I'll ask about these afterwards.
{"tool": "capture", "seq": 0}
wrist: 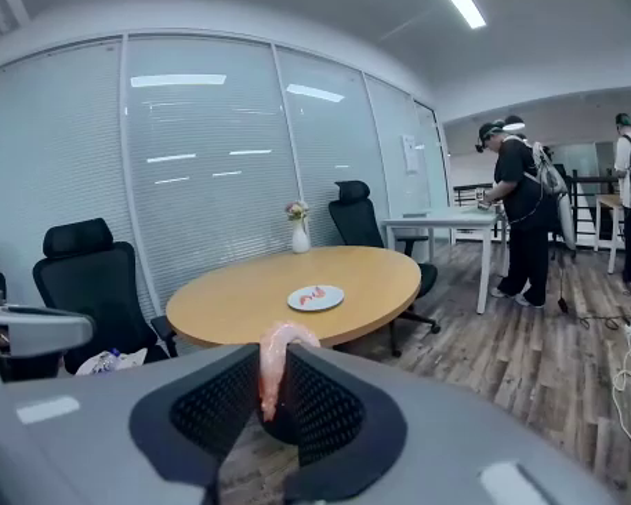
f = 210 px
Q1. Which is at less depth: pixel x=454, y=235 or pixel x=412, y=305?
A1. pixel x=412, y=305

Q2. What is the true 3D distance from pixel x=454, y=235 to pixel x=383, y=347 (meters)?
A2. 3.01

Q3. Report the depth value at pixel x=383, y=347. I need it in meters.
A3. 1.40

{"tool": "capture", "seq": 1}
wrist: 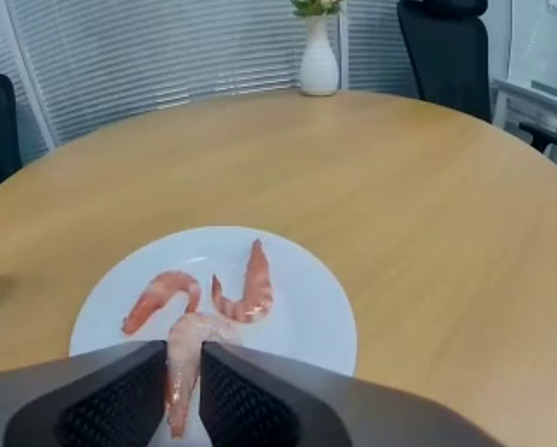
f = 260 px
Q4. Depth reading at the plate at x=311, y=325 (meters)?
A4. 0.13

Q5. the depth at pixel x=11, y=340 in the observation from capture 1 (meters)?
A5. 0.10

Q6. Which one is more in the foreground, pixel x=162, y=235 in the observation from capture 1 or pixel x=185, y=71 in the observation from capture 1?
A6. pixel x=162, y=235 in the observation from capture 1

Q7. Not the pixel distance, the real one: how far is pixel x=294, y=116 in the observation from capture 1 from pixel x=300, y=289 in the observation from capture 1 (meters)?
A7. 0.43

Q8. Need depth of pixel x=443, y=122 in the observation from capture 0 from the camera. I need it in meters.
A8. 2.99

